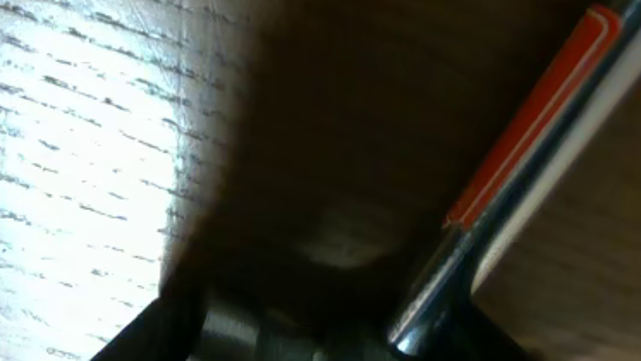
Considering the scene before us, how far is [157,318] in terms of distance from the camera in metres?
0.083

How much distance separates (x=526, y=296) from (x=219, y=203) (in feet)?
0.178

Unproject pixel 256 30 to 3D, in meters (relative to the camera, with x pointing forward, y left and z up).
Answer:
(0.074, 0.009, 0.020)

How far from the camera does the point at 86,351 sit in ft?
0.338

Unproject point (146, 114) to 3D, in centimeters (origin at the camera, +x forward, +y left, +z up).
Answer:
(8.0, 2.5, 1.0)

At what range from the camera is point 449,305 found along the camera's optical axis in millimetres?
90

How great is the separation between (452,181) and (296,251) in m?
0.027

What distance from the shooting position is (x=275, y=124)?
8.1cm

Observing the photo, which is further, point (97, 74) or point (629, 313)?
point (629, 313)

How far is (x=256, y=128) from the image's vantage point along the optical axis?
81 millimetres

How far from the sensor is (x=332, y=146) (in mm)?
83

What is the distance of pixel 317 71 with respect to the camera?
0.253 feet

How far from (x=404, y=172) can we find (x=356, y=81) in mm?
17

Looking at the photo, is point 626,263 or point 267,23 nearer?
point 267,23

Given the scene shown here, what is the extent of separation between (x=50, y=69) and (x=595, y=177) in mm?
82

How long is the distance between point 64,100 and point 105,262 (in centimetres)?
2.9

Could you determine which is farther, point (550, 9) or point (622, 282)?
point (622, 282)

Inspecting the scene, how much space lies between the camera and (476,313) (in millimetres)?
86

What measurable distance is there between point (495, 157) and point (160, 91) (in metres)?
0.049

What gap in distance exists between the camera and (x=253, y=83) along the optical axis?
0.078 meters

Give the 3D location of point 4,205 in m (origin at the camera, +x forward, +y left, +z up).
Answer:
(0.087, 0.050, -0.004)
